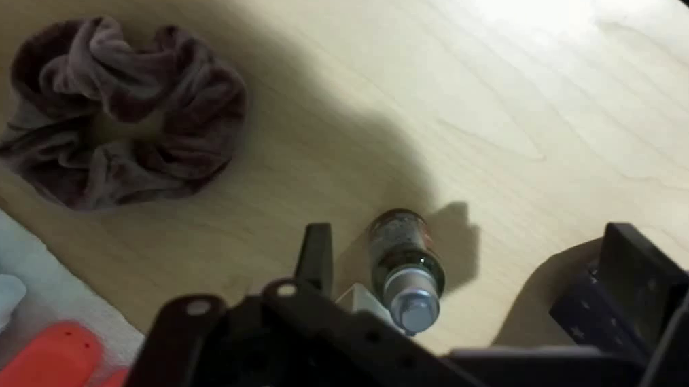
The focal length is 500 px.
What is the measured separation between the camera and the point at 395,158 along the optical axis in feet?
0.770

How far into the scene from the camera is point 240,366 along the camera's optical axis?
11.5cm

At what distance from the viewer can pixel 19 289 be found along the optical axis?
0.818 feet

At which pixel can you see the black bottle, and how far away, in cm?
(408, 267), 18.6 cm

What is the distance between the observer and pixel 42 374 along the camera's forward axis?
25.0cm

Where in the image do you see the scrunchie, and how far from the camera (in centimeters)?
(126, 90), 19.5 centimeters

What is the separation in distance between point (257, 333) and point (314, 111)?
0.136 metres

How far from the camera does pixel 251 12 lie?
0.720ft

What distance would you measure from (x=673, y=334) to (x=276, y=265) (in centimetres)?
18.9

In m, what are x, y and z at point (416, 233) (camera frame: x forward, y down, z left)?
(0.210, 0.017, -0.030)

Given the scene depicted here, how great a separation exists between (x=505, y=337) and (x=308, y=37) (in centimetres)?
18.0

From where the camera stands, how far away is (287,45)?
22.3 centimetres

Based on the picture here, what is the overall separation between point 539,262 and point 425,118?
9.4 centimetres

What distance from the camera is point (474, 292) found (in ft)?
0.827

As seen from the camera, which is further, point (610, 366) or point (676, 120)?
point (676, 120)

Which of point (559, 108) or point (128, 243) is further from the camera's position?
point (128, 243)

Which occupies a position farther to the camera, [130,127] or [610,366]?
[130,127]

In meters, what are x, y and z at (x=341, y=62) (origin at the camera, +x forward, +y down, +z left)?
(0.224, -0.059, 0.001)

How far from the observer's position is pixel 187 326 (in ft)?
0.337
